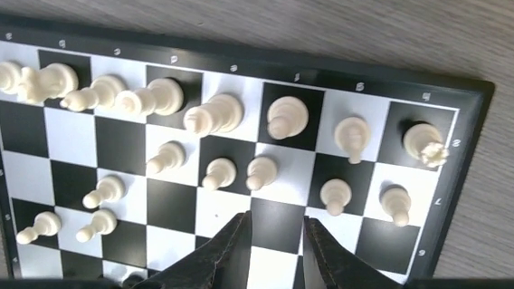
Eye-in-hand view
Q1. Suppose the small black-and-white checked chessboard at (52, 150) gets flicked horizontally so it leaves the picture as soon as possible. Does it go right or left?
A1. left

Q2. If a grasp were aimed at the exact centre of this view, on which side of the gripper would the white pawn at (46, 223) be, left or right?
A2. left

